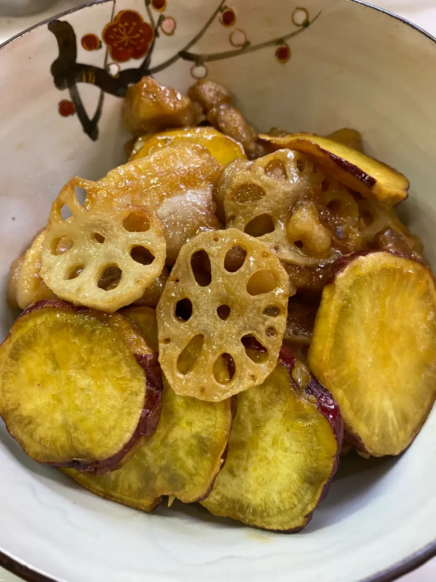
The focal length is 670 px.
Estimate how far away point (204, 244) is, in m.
0.21
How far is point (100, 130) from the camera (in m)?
0.28
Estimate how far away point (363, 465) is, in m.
0.23
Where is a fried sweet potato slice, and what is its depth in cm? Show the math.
Position in the image: (169, 447)
Endpoints: (150, 509), (155, 313)
Apparent size = sqrt((155 - 150)^2 + (509 - 313)^2) = 196 px
Real size: about 6.2 cm
Depth = focal length * real size / apparent size = 670 * 6.2 / 196 = 21.2 cm
